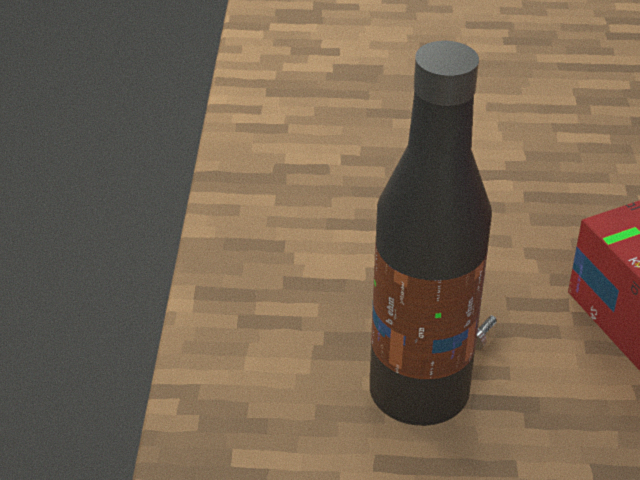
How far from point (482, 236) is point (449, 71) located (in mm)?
99

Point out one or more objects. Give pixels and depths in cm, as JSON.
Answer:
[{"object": "bottle", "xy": [431, 249], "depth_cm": 61.6}]

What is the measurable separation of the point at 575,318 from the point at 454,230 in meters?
0.193

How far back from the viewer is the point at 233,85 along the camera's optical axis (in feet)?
3.172

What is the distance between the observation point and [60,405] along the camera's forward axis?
182.8 centimetres

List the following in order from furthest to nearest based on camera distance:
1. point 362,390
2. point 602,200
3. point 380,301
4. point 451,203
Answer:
point 602,200, point 362,390, point 380,301, point 451,203

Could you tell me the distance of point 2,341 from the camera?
192.7 centimetres

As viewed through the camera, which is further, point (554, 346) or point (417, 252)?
point (554, 346)

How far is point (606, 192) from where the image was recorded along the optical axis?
867 millimetres

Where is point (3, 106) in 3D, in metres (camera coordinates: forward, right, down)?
(2.408, -0.624, -0.263)

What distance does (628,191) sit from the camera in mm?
868

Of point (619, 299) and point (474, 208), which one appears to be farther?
point (619, 299)

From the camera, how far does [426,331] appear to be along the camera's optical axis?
65.5 cm

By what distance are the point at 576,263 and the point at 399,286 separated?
17.5 centimetres

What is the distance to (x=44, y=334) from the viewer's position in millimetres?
1939

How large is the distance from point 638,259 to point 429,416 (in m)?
0.155

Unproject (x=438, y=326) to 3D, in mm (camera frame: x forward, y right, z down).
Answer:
(653, 63, 46)

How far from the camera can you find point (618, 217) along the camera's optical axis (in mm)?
749
